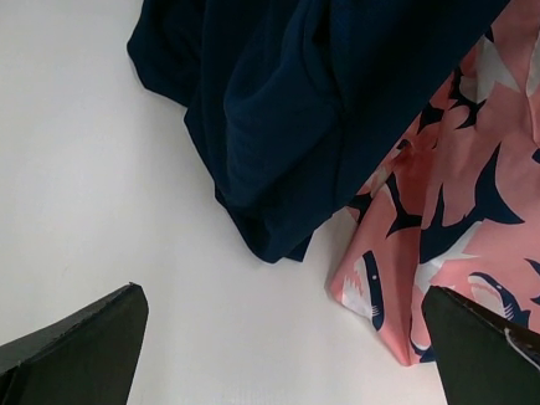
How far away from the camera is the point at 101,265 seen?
40.5 centimetres

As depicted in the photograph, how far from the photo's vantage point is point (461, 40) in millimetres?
179

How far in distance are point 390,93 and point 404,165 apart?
249 mm

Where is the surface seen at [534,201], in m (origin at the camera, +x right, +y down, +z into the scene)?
(0.157, -0.001, 0.279)

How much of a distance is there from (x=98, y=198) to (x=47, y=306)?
0.101 meters

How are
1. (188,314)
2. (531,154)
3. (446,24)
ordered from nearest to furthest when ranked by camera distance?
(446,24), (531,154), (188,314)

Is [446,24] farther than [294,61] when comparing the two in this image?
No

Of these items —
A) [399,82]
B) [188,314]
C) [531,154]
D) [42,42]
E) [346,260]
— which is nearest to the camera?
[399,82]

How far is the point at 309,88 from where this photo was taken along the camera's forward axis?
22.0 centimetres

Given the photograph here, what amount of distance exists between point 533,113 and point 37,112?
1.323 ft

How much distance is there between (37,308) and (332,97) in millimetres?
292

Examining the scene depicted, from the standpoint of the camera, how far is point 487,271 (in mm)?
326

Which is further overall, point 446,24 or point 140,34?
point 140,34

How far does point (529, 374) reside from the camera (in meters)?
0.083

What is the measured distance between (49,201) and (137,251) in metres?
0.085

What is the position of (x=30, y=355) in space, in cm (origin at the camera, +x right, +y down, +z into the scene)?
(-4.5, 2.9, 9.0)

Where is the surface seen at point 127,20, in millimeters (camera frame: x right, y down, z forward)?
(-148, -189, 525)

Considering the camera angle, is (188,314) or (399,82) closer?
(399,82)

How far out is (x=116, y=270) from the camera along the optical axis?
40.6 centimetres

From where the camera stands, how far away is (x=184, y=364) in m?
0.386

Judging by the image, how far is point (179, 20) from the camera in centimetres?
53.9

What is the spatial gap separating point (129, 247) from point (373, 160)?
0.827ft

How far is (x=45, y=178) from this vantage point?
426mm
